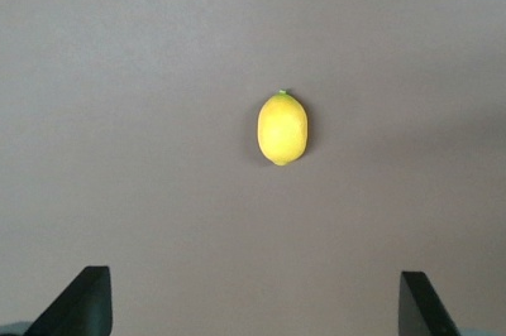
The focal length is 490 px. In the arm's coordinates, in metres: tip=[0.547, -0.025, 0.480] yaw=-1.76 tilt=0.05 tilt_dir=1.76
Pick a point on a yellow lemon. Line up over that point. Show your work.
Yellow lemon: at (285, 129)
Spot straight below the gripper: (295, 124)
Offset right in the picture: about -0.012 m
Offset up in the picture: about -0.005 m
Picture right, in the arm's axes = (cos(yaw), sin(yaw)) = (cos(-1.76), sin(-1.76)) = (-0.188, -0.982)
Picture up, in the arm's axes = (-sin(yaw), cos(yaw)) = (0.982, -0.188)
Move = offset right * picture right + offset up * picture up = -0.012 * (-0.188, -0.982) + (-0.005) * (0.982, -0.188) = (-0.003, 0.013) m
Goal = tip + move = (0.547, -0.025) + (-0.003, 0.013) = (0.544, -0.012) m
Distance to move = sqrt((-0.003)^2 + 0.013^2) = 0.013 m
Lined up before the move (within 0.02 m)? 0.013 < 0.02, so yes
